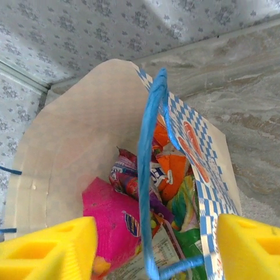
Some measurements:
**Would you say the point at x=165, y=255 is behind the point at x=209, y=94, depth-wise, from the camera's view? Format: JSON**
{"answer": false}

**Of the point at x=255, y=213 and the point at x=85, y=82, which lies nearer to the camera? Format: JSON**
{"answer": "point at x=85, y=82"}

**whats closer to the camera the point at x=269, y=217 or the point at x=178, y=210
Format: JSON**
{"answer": "point at x=178, y=210"}

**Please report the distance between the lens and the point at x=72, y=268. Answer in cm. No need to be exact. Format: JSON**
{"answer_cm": 7}

